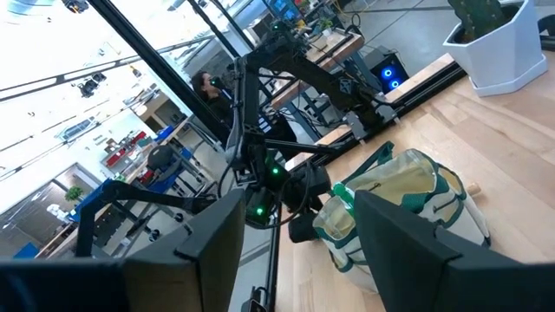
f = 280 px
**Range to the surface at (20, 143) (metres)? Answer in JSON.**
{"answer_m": 4.34}

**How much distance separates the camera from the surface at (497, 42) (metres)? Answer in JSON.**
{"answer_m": 0.50}

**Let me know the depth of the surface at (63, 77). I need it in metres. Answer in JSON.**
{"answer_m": 3.84}

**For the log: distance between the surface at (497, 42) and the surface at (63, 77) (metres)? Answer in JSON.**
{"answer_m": 4.79}

